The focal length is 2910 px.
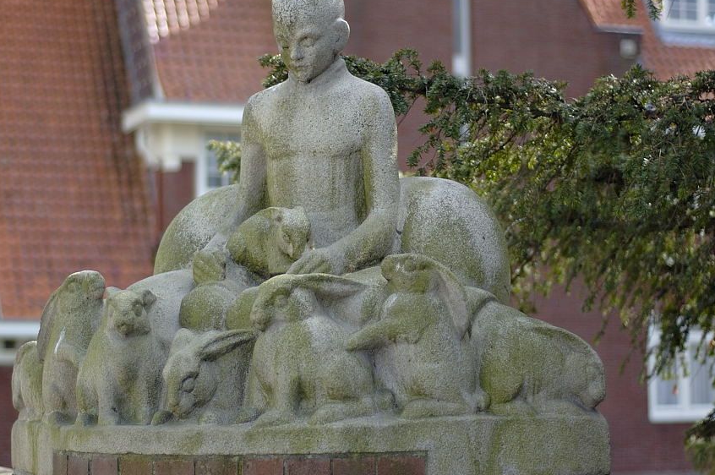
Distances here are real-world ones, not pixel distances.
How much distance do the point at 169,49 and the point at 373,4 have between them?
3.31 meters

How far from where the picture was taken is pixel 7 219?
3945 cm

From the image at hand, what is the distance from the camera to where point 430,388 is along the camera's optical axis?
33.3 feet

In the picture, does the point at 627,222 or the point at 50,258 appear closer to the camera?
the point at 627,222

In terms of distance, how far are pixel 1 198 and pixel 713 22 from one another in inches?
466

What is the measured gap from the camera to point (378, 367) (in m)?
10.4

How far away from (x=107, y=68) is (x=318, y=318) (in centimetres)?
3288

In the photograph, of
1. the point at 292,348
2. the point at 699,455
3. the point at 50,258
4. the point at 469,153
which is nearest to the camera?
the point at 292,348

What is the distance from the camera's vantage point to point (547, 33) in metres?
43.4

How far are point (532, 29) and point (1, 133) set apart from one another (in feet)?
27.1

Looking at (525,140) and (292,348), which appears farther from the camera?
(525,140)

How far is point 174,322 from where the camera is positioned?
36.7 ft

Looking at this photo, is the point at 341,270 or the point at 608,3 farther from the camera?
the point at 608,3

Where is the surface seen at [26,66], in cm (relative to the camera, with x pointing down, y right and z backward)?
(-248, -479, -4216)

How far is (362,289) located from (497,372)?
0.66 metres

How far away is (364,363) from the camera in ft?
33.7

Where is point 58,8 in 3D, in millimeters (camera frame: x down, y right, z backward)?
(-3448, -4506, -43914)

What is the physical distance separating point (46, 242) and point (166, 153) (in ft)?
6.63

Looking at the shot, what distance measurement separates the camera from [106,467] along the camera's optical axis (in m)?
10.6

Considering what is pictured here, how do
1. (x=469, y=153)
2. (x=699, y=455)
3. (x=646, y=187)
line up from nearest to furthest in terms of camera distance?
(x=646, y=187) < (x=469, y=153) < (x=699, y=455)

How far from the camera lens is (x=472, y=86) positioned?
51.1 ft

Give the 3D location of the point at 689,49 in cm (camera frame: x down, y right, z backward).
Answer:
(-285, 503, -4421)

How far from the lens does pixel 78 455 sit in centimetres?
1079
